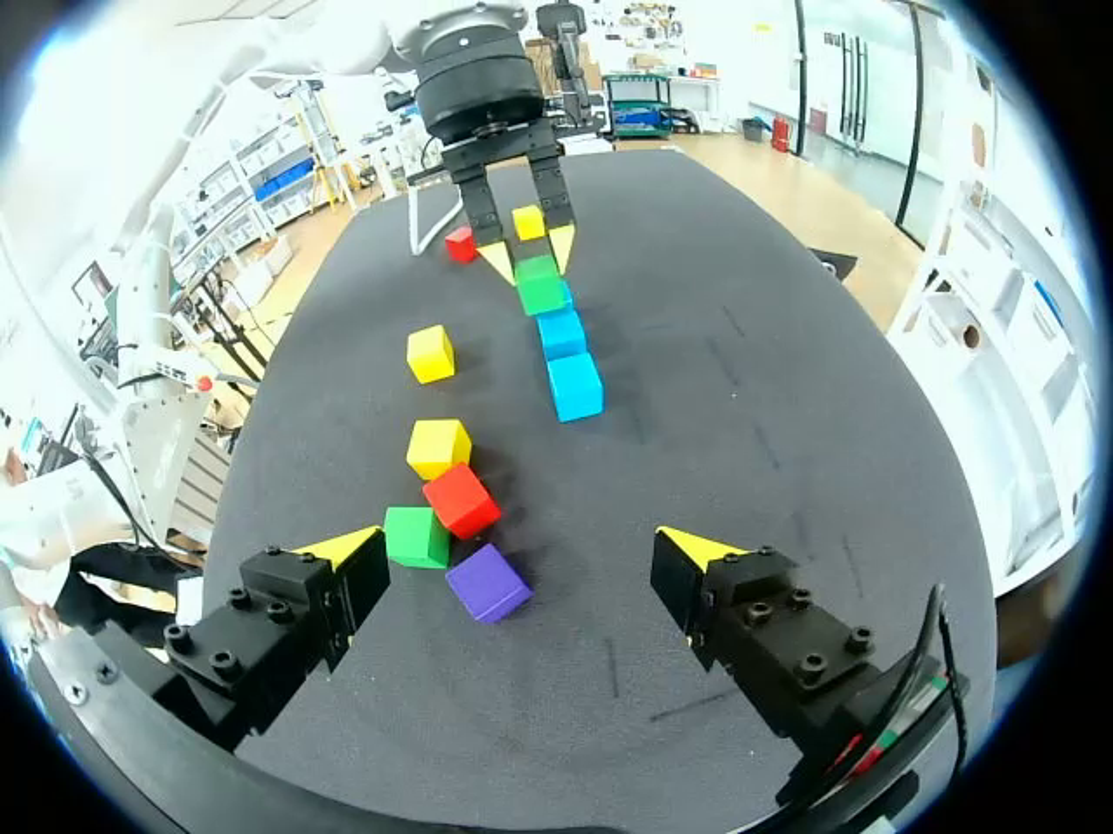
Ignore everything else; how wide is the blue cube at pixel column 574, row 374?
Somewhere near 32 mm.
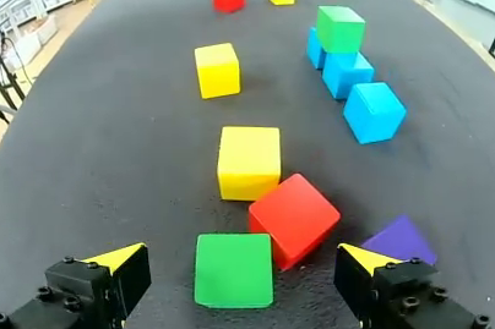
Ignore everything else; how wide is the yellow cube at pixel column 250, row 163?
Somewhere near 29 mm.
